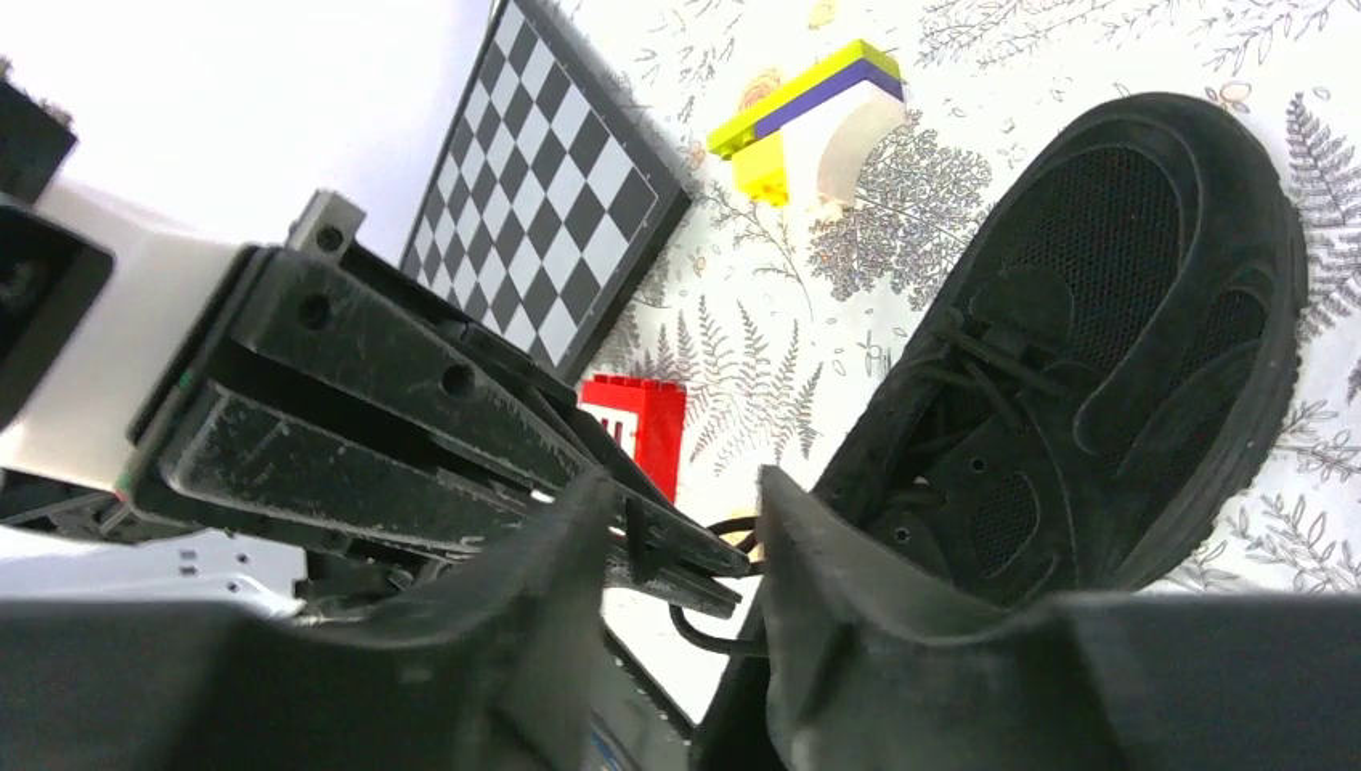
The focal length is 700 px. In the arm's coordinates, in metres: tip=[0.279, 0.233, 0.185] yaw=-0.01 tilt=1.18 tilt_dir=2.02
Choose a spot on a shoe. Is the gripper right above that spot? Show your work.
Shoe: at (1056, 442)
Spot straight below the gripper: (908, 473)
Gap right in the image: about 0.036 m
Gap up in the image: about 0.008 m
Image right, in the arm's axes = (cos(yaw), sin(yaw)) = (cos(-0.01), sin(-0.01)) = (1.000, -0.010)
Image up, in the arm's axes = (-sin(yaw), cos(yaw)) = (0.010, 1.000)
Move = gap right * image right + gap up * image up = 0.036 * (1.000, -0.010) + 0.008 * (0.010, 1.000) = (0.036, 0.008) m
New position = tip + move = (0.279, 0.233) + (0.036, 0.008) = (0.315, 0.241) m
Distance to move = sqrt(0.036^2 + 0.008^2) = 0.037 m
Lined up (within 0.02 m)? 0.037 >= 0.02, so no
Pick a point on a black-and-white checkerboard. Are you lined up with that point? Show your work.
Black-and-white checkerboard: at (554, 199)
Spot straight below the gripper: (908, 473)
Gap right in the image: about -0.307 m
Gap up in the image: about 0.192 m
Image right, in the arm's axes = (cos(yaw), sin(yaw)) = (cos(-0.01), sin(-0.01)) = (1.000, -0.010)
Image up, in the arm's axes = (-sin(yaw), cos(yaw)) = (0.010, 1.000)
Move = gap right * image right + gap up * image up = -0.307 * (1.000, -0.010) + 0.192 * (0.010, 1.000) = (-0.305, 0.195) m
New position = tip + move = (0.279, 0.233) + (-0.305, 0.195) = (-0.026, 0.428) m
Distance to move = sqrt((-0.305)^2 + 0.195^2) = 0.362 m
Lined up (within 0.02 m)? 0.362 >= 0.02, so no
